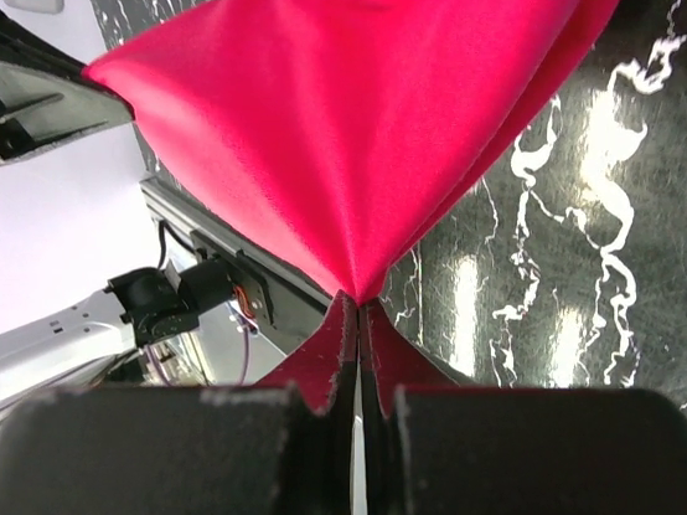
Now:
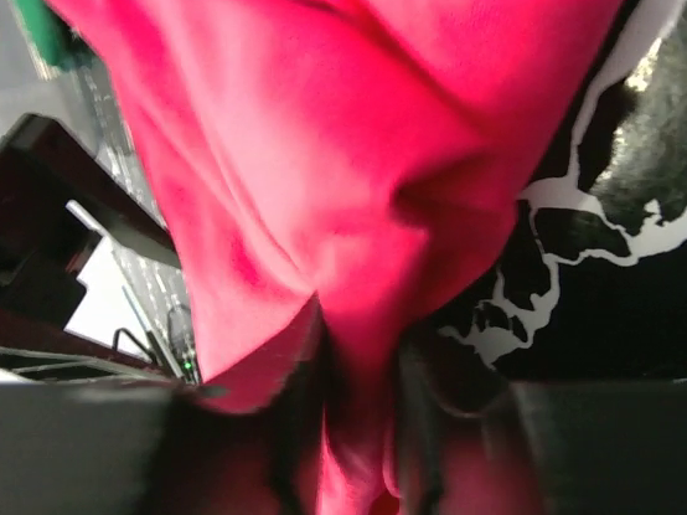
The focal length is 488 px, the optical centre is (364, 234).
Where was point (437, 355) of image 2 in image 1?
on the gripper
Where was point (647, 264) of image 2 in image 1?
moved
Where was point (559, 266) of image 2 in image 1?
moved
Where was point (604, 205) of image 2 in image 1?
moved
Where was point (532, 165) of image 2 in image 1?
moved
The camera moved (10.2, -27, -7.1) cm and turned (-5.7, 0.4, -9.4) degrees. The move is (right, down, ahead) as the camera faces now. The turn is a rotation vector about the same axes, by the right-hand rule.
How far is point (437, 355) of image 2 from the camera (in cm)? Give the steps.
Match in image 1: it moves with the camera, so can't triangulate
Depth ≈ 9.2 cm
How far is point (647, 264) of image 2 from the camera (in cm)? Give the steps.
Match in image 1: it moved, so can't triangulate
Depth ≈ 8.3 cm
